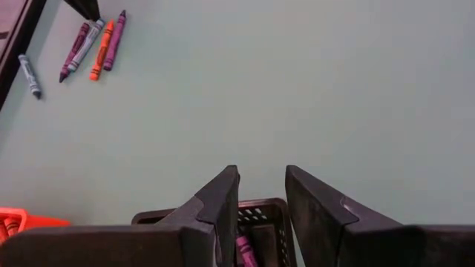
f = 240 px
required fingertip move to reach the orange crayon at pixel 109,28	Left by 0.179 meters, up by 0.081 meters, forward by 0.238 meters
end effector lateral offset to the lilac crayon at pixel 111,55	Left by 0.169 meters
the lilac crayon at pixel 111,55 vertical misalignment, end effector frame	Up by 0.048 meters
